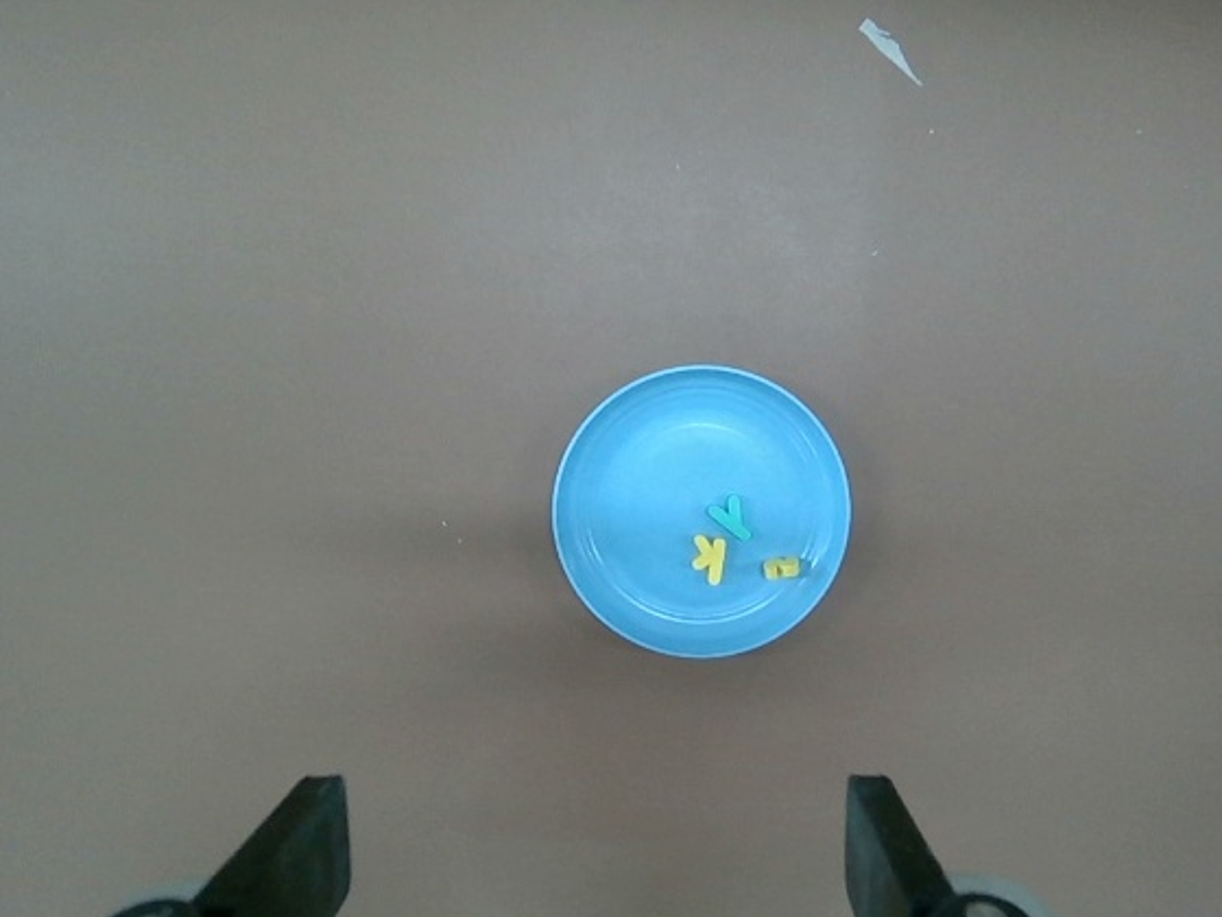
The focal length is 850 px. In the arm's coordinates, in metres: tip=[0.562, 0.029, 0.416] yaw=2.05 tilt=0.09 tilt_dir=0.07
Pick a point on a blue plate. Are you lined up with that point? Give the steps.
Blue plate: at (642, 463)
Going straight down, the gripper lands at: (659, 462)
Error right in the picture ~ -0.012 m
Error up in the picture ~ -0.001 m
Picture right, in the arm's axes = (cos(yaw), sin(yaw)) = (cos(2.05), sin(2.05)) = (-0.461, 0.887)
Picture up, in the arm's axes = (-sin(yaw), cos(yaw)) = (-0.887, -0.461)
Move = error right * picture right + error up * picture up = -0.012 * (-0.461, 0.887) + (-0.001) * (-0.887, -0.461) = (0.006, -0.010) m
Goal = tip + move = (0.562, 0.029) + (0.006, -0.010) = (0.568, 0.019) m
Distance to move = sqrt(0.006**2 + (-0.010)**2) = 0.012 m
Lined up (within 0.02 m)? 0.012 < 0.02, so yes
